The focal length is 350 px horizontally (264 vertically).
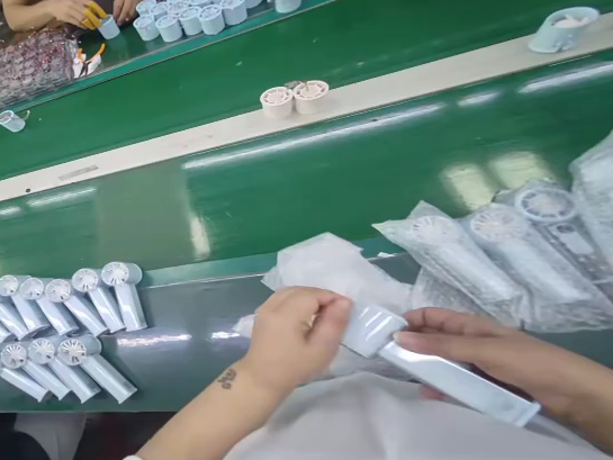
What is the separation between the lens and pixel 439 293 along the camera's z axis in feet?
2.012

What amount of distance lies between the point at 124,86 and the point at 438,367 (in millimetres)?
908

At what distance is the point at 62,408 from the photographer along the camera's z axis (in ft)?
1.724

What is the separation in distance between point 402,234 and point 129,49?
945 millimetres

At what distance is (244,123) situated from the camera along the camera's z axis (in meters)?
0.719

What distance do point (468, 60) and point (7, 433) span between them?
1311 millimetres

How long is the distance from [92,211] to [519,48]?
0.815m

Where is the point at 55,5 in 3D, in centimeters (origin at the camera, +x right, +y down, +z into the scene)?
(-60.3, -78.3, 73.4)

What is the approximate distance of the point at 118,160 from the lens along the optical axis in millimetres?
701

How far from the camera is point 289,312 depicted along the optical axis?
1.106 feet

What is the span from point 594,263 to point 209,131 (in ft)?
1.951

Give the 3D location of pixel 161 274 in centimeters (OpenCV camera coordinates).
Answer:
(-24.4, 10.8, 60.4)

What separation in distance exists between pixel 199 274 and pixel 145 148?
386 mm

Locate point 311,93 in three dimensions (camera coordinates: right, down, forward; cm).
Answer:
(0.7, -32.5, 69.9)

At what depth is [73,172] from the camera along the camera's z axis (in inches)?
27.32

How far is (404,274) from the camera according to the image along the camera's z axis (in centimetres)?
62.0

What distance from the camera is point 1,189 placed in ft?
2.206

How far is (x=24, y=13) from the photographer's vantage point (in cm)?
76.9
